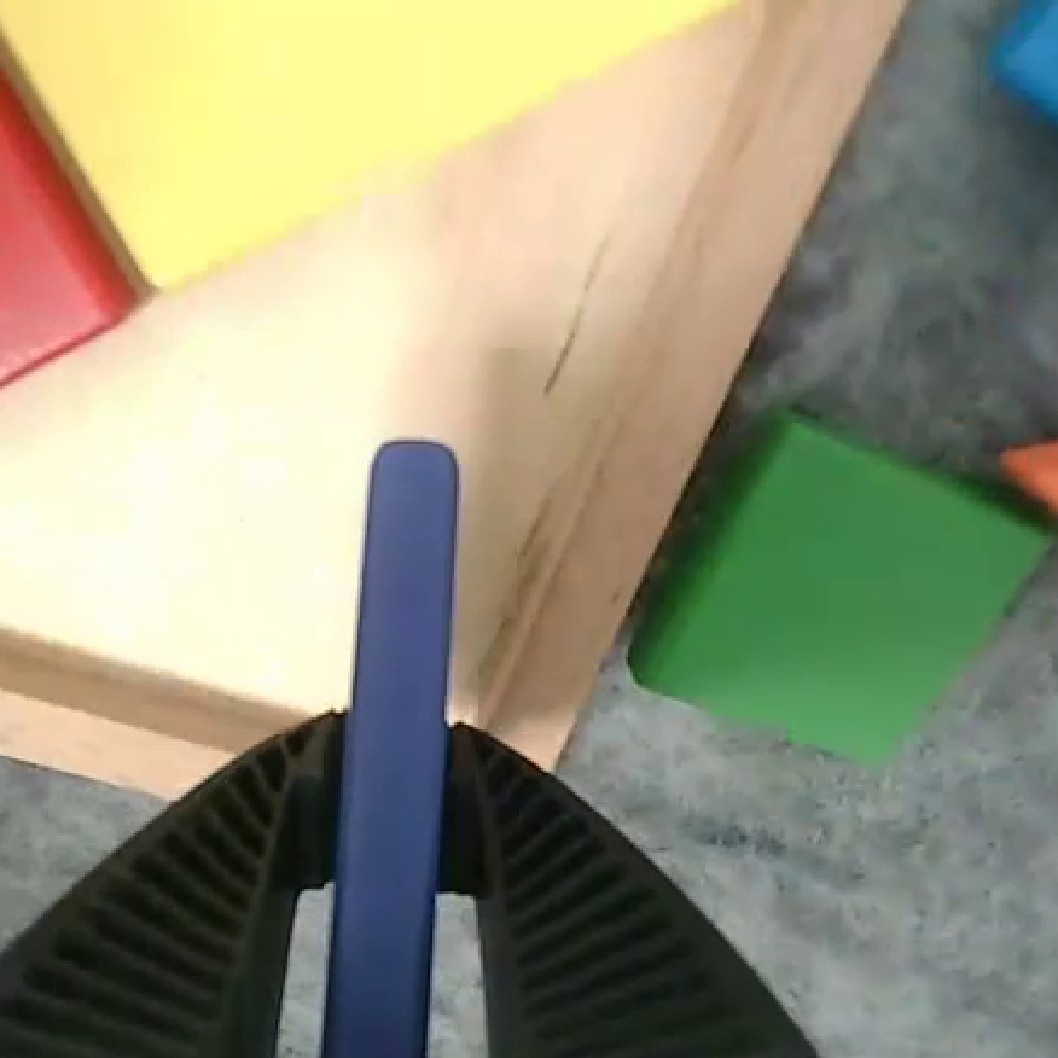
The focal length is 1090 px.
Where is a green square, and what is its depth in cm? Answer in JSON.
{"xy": [839, 583], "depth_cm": 12.6}
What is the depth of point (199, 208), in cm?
11.0
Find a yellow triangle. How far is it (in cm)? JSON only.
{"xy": [317, 97], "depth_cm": 10.5}
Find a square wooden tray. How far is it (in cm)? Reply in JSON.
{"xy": [679, 457], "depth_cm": 12.0}
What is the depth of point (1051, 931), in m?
0.161
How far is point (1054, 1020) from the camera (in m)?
0.169
